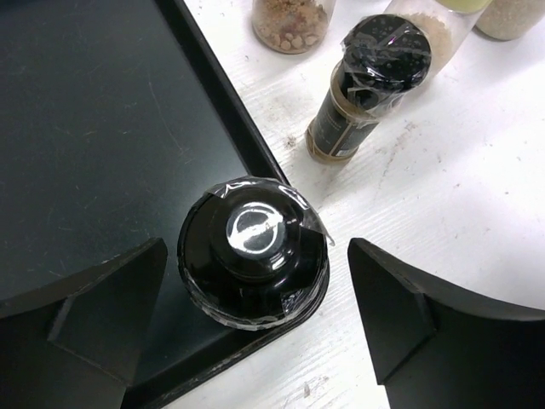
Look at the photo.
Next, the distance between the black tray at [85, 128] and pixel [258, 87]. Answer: 13.2 cm
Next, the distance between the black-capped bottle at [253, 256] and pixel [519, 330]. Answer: 7.9 cm
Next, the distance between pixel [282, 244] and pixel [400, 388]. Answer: 5.5 cm
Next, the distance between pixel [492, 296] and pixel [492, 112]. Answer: 15.0 cm
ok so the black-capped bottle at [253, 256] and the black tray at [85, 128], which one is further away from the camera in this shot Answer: The black tray
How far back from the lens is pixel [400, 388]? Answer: 9.2 cm
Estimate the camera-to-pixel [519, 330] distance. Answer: 4.8 cm
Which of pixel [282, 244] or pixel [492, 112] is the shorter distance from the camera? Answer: Pixel [282, 244]
